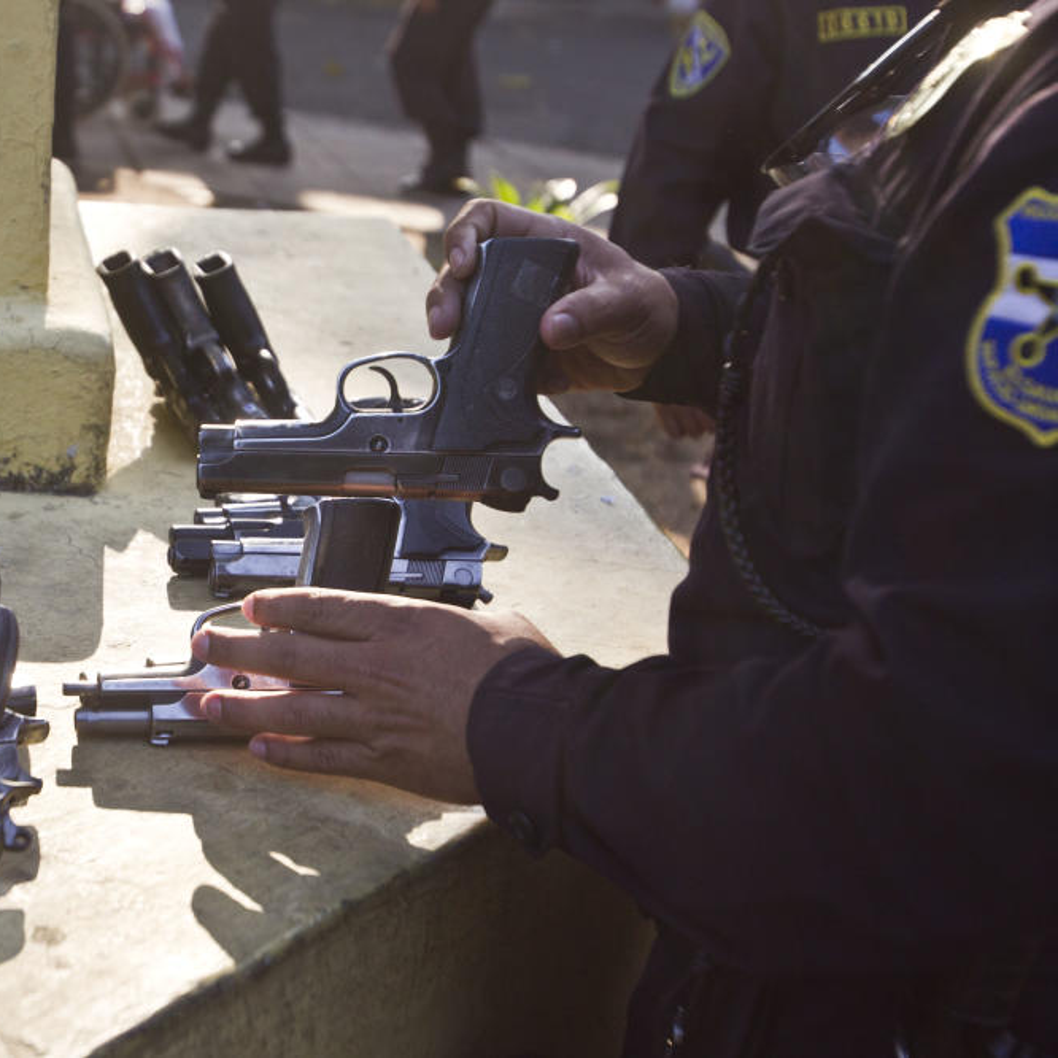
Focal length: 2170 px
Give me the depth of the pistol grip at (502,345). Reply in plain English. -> The range from the camera to the pistol grip at (502,345) is 99.6 cm.
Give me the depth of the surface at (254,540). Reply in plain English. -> The range from the camera to the surface at (254,540) is 117.2 cm.
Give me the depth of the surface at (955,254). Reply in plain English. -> The range from the camera to the surface at (955,254) is 72.6 cm.
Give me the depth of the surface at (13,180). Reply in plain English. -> The range from the camera to the surface at (13,180) is 126.0 cm.
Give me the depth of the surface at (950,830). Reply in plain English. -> The range from the camera to the surface at (950,830) is 73.3 cm.
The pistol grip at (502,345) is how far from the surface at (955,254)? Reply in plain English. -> The straight-line distance between the surface at (955,254) and the pistol grip at (502,345) is 29.7 cm.
